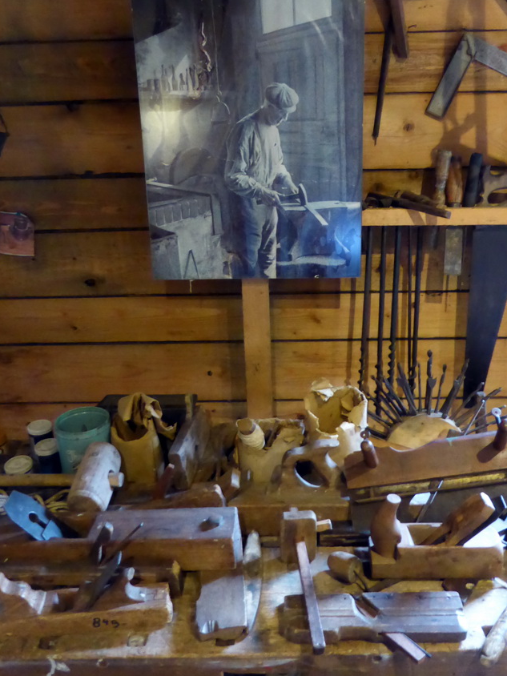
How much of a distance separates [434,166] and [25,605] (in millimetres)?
1405

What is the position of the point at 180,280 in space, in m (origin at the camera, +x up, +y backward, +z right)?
(0.18, -1.70, -0.23)

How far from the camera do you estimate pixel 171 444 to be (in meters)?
1.34

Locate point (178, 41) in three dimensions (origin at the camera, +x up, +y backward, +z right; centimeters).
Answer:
(74, -132, -19)

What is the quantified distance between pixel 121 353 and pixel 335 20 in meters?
1.16

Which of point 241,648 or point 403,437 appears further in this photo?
point 403,437

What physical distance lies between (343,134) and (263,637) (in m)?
1.13

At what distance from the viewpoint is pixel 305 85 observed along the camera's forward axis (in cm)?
133

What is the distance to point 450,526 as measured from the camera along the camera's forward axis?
3.40 ft

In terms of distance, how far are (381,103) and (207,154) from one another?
1.63 feet

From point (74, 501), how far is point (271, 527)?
16.1 inches

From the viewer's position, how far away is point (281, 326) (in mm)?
1729

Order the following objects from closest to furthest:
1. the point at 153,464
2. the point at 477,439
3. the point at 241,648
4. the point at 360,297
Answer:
the point at 241,648 → the point at 477,439 → the point at 153,464 → the point at 360,297

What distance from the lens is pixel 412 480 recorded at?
3.74 feet

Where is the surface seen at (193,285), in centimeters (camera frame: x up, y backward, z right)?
(17, -170, -19)

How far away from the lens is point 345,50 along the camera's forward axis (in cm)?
129

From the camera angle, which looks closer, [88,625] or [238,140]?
[88,625]

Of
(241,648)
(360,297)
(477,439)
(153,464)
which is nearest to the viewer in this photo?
(241,648)

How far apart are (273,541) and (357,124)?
3.34 ft

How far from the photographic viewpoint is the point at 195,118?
138 cm

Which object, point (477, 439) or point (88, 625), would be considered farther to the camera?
point (477, 439)

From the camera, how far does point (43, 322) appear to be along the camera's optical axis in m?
1.77

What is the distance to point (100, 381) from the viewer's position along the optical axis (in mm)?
1841
